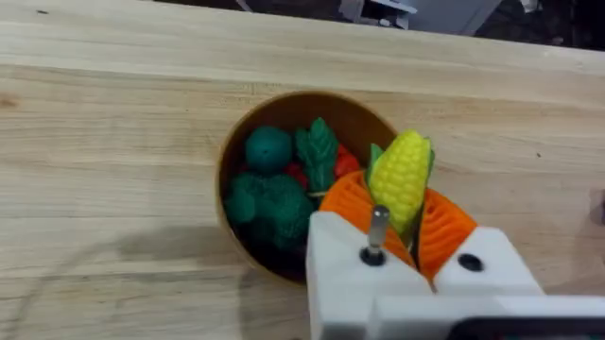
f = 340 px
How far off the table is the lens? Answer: Approximately 12.1 inches.
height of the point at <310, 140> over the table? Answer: Approximately 3.5 inches.
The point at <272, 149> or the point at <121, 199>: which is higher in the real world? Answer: The point at <272, 149>.
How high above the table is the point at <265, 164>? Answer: Approximately 4.0 inches.
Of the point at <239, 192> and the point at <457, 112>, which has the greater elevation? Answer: The point at <239, 192>.
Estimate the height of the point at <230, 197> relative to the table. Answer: Approximately 3.1 inches.
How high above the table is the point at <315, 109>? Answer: Approximately 3.3 inches.
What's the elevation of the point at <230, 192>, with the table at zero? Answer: Approximately 3.1 inches.
